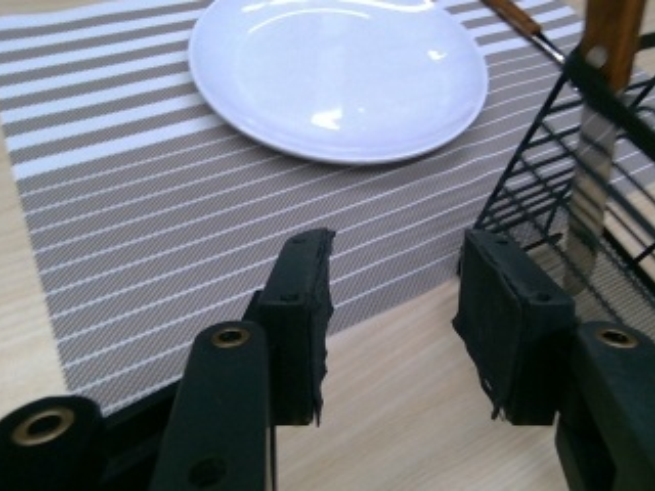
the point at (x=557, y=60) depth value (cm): 34.3
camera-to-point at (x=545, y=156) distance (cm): 28.6
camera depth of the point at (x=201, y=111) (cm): 28.4
